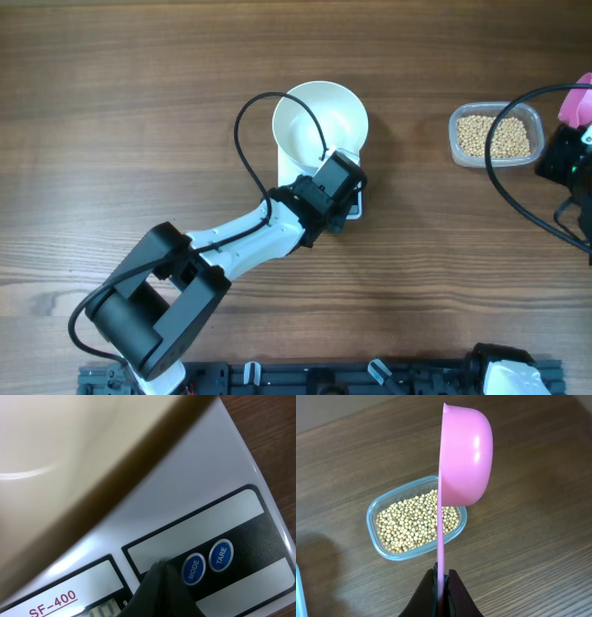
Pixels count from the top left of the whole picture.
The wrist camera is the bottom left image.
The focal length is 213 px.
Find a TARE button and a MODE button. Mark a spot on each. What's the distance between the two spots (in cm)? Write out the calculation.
TARE button: at (221, 555), depth: about 9.8 cm
MODE button: at (193, 568), depth: about 9.8 cm
Offset in the image plane: about 1.4 cm
Depth offset = 9.8 - 9.8 = 0.0 cm
Total distance = sqrt(offset in the image plane^2 + depth offset^2) = sqrt(1.4^2 + 0.0^2) = 1.4 cm
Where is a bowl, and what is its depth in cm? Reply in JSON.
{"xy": [22, 441], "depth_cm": 9.4}
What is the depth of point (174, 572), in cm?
8.3
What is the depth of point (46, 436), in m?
0.094
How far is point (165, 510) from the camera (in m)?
0.096
